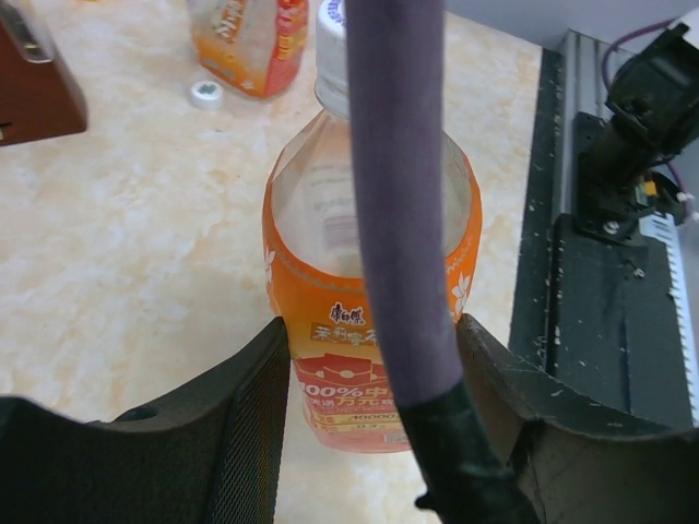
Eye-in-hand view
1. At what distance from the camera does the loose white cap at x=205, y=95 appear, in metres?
0.457 metres
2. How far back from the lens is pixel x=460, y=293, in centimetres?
13.6 centimetres
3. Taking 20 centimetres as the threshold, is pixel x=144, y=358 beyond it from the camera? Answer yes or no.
yes
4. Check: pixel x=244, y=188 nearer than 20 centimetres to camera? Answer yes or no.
no
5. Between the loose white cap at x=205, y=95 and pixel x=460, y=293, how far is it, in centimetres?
40.0 centimetres
